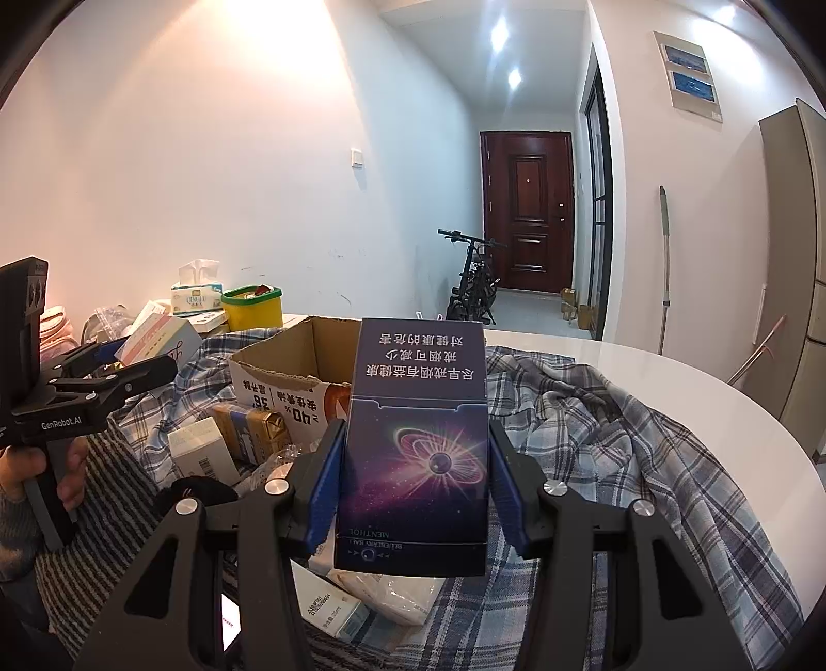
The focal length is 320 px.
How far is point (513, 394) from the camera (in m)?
0.362
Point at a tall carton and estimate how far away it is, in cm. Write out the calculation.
Position in the image: (415, 454)
Edges: (345, 445), (489, 451)
Size in the image = √((489 − 345)² + (451 − 445)²) = 144 px
True size ≈ 4.9 cm
Distance = focal length × true size / size in the image = 320 × 4.9 / 144 = 10.9 cm
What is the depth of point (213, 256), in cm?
78.5
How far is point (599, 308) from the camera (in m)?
2.303
